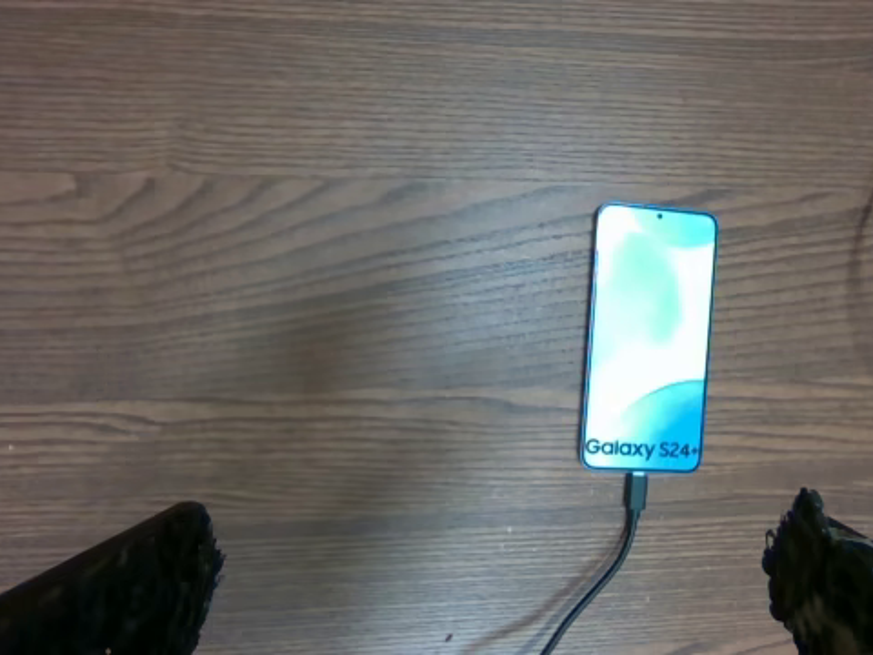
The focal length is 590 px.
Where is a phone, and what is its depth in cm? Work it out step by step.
Pixel: (652, 306)
Edges: (639, 470), (658, 209)
Size in the image = √((658 − 639)² + (470 − 209)²) = 262 px
Real size ≈ 15.6 cm
Depth = focal length × real size ÷ size in the image = 590 × 15.6 ÷ 262 = 35.1 cm
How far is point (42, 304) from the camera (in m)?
0.313
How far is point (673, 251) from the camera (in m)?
0.354
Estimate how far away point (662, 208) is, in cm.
35.3
